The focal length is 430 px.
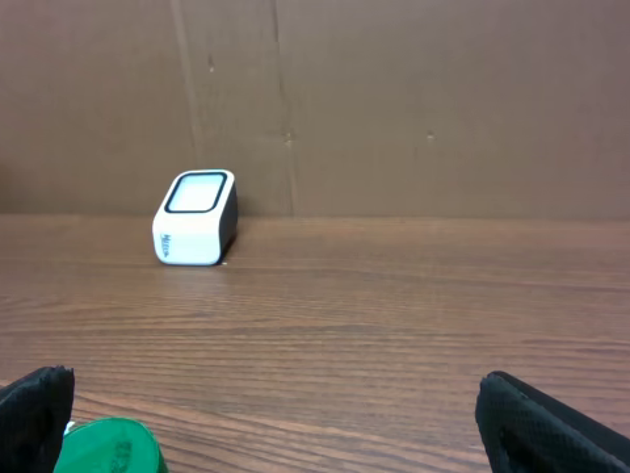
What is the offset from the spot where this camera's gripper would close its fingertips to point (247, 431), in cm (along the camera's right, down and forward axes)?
(-4.0, 10.6, 20.8)

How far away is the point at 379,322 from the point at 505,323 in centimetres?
11.1

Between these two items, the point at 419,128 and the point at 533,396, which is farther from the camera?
the point at 419,128

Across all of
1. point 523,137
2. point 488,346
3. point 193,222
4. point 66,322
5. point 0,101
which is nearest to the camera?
point 488,346

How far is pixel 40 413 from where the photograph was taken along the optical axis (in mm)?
79

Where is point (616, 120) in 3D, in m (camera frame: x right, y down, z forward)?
(0.343, -0.133, 0.516)

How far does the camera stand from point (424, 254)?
521 mm

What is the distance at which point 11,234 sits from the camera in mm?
658

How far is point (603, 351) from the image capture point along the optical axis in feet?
1.19

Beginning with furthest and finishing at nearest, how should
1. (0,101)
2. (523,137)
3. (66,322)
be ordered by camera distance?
(0,101) → (523,137) → (66,322)

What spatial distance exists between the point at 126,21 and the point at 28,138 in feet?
0.95

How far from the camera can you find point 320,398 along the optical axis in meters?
0.33

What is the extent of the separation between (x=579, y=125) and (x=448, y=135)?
0.14m

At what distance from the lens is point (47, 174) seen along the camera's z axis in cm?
71.0

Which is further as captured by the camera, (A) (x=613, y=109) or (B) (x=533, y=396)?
(A) (x=613, y=109)

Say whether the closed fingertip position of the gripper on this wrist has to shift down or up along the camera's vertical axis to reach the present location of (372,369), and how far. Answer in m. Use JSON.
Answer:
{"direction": "down", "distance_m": 0.074}

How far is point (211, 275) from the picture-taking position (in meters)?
0.50

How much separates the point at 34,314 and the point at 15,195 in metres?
0.42

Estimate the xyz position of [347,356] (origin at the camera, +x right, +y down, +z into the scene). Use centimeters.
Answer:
(2.7, 10.2, 36.8)

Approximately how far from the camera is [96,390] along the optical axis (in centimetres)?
34.1

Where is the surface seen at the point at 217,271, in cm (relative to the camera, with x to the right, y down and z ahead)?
(-12.0, 4.2, 51.3)

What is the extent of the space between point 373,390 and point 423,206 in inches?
12.99

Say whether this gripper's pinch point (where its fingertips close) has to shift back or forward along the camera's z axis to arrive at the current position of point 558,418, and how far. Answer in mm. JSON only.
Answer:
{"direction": "back", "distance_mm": 20}

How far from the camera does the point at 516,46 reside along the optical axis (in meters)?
0.50

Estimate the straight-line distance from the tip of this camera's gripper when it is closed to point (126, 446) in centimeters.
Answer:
14.9

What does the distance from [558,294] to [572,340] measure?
0.07 m
